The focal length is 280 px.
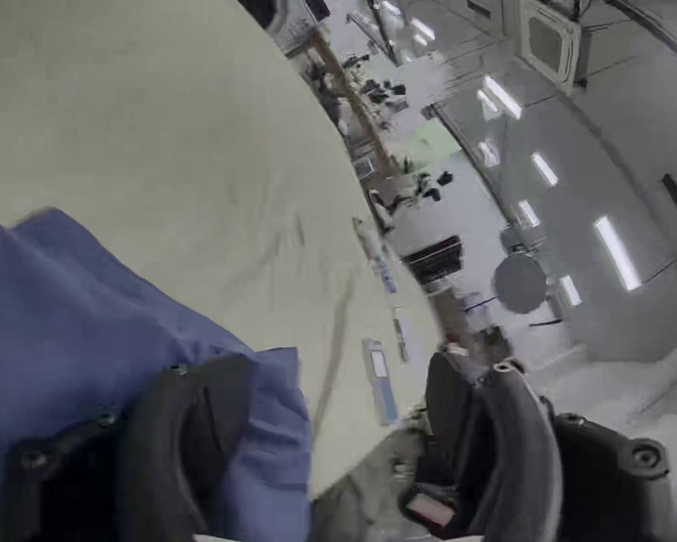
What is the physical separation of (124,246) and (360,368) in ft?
1.170

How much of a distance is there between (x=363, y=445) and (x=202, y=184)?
0.361 metres

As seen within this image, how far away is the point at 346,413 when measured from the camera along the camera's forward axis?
1.075 ft

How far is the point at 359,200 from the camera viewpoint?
99.9 cm

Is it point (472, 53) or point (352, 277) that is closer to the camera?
point (352, 277)

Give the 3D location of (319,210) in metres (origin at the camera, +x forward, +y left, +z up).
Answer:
(0.518, 0.036, 0.113)

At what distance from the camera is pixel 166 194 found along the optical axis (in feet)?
0.611

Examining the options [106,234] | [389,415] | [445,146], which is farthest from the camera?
[445,146]

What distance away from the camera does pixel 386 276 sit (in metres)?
0.826

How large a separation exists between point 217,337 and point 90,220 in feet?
0.389

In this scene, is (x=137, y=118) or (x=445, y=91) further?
(x=445, y=91)

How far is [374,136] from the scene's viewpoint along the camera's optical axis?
1.922 meters

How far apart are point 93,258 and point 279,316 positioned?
0.620 ft

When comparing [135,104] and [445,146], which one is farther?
[445,146]

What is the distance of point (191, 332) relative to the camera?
17.1cm

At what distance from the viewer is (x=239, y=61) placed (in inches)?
15.75

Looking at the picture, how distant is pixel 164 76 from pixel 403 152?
5561 mm

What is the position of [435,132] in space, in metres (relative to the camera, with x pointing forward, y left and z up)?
(5.022, -2.016, 2.766)

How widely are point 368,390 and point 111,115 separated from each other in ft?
1.477

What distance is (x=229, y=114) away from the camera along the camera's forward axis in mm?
313

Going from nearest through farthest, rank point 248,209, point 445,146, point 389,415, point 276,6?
point 248,209, point 389,415, point 276,6, point 445,146

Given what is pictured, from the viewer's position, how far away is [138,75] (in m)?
0.168

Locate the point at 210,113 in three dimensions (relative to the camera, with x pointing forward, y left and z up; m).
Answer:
(0.272, 0.152, 0.180)
